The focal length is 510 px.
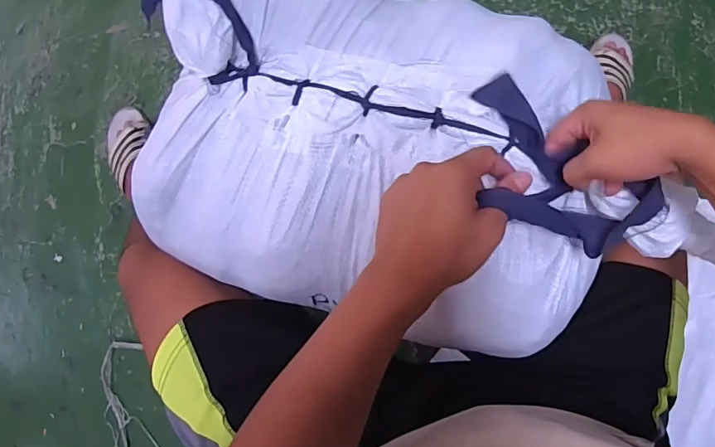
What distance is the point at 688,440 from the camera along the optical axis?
32.31 inches

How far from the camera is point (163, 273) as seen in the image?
0.507 metres

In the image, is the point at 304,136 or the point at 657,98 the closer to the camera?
the point at 304,136

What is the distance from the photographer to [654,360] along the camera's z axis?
1.358 ft

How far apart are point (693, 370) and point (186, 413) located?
0.965 meters

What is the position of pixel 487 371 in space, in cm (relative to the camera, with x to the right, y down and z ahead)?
(11.4, 13.6, 44.2)

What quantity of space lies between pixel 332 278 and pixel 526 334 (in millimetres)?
171

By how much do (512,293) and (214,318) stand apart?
29.2cm

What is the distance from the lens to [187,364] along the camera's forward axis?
0.454 metres

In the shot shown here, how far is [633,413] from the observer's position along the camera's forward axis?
400 mm

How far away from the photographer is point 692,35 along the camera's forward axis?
3.253ft

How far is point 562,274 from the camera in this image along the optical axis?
1.316 feet

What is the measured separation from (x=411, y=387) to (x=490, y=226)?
0.631 feet

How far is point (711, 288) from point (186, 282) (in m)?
0.995

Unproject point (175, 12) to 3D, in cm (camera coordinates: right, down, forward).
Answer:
(-18.3, -18.4, 42.3)

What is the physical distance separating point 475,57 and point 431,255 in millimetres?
191

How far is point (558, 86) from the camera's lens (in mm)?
411

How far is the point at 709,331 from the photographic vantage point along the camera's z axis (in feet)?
2.838

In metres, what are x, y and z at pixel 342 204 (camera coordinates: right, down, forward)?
(-0.013, -0.015, 0.416)
